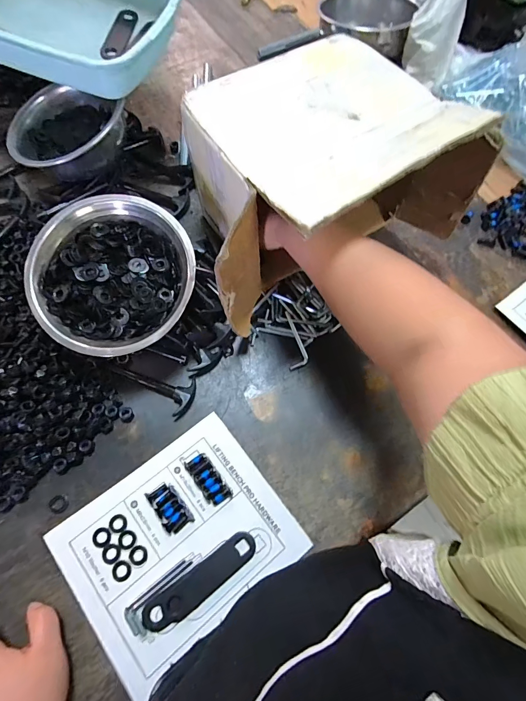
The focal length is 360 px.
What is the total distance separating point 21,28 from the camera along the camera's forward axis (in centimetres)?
50.8

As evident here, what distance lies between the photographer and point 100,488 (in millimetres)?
412

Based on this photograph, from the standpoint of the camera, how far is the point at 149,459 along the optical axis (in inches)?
16.70

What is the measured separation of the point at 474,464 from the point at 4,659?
0.418 metres

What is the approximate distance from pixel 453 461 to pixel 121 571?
35.2 centimetres

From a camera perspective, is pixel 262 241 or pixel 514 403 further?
pixel 262 241

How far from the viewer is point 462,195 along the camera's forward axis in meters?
0.445

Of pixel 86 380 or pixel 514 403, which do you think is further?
pixel 86 380

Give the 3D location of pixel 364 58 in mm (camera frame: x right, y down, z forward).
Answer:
(118, -341, 418)

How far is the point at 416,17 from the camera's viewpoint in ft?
1.768

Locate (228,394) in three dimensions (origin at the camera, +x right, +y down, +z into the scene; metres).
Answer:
(-0.044, 0.056, 0.459)

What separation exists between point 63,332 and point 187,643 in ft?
1.162

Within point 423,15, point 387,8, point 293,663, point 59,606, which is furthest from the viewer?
point 387,8

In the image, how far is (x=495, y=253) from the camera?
0.561 metres

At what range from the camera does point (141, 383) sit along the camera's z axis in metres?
0.453

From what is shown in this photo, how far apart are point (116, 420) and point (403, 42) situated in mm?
720

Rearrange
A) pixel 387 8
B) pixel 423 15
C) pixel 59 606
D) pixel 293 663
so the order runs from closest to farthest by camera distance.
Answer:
pixel 293 663, pixel 59 606, pixel 423 15, pixel 387 8

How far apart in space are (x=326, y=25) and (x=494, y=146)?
16.43 inches

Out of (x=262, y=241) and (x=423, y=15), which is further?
(x=423, y=15)

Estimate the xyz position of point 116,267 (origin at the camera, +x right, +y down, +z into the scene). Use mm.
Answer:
(-181, -103, 442)

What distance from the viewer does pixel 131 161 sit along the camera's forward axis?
0.572 metres

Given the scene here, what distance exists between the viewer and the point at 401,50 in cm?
58.3

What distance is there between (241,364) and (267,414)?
75 millimetres
